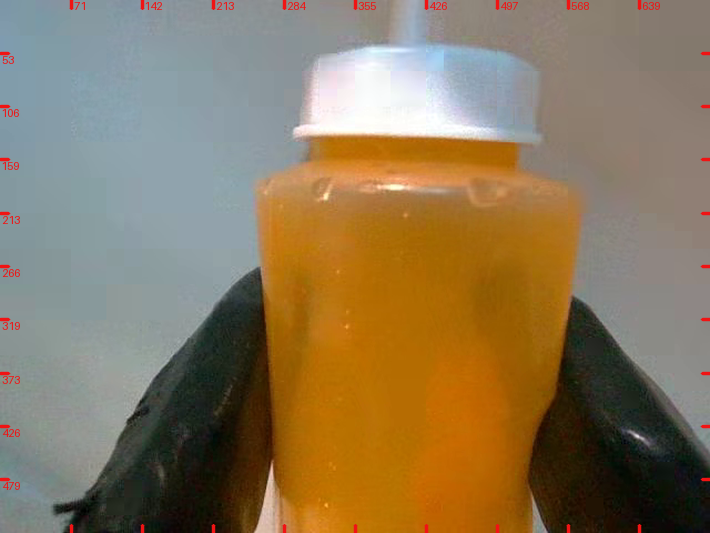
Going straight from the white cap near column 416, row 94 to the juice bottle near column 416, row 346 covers 0.04 m.
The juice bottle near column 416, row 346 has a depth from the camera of 0.06 m.
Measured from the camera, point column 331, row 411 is 0.07 m away.
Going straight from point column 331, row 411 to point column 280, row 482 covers 0.02 m.
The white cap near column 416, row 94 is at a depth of 0.06 m.
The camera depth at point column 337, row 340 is 0.06 m.
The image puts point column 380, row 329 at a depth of 0.06 m.
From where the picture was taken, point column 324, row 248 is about 0.06 m away.
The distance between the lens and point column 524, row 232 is 0.06 m.
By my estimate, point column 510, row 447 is 0.07 m from the camera.
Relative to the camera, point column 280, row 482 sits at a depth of 0.08 m.
